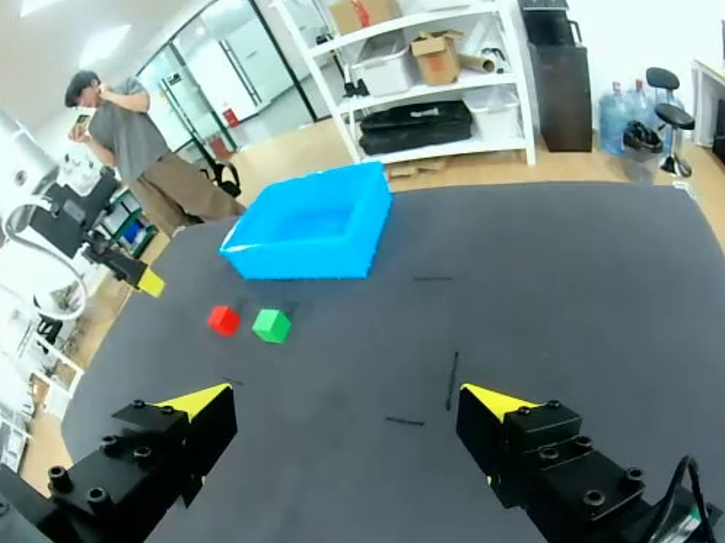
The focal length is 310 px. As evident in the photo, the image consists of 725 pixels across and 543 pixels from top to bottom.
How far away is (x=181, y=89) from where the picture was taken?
282.3 centimetres

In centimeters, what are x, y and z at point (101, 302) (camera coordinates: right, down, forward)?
(-251.3, 27.3, 217.9)

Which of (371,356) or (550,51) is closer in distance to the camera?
(371,356)

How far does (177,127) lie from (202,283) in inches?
131.22

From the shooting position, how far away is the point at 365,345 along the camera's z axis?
320mm

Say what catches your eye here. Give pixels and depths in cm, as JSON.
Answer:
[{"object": "red cube", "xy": [222, 321], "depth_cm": 39.6}]

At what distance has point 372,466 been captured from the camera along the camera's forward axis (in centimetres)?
22.8

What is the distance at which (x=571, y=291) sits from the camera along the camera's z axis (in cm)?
26.5

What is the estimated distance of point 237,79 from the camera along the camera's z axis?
10.287 feet

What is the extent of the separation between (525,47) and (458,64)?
20.82 inches

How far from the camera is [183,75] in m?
2.751

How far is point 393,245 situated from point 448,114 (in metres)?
1.611

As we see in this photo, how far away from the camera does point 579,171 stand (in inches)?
53.71

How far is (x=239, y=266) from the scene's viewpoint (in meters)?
0.449

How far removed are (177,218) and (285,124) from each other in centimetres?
271.3

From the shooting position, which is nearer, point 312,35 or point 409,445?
point 409,445

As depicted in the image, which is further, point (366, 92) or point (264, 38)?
point (264, 38)

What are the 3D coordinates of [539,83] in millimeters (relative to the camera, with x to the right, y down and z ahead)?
(1008, -1083, 1312)
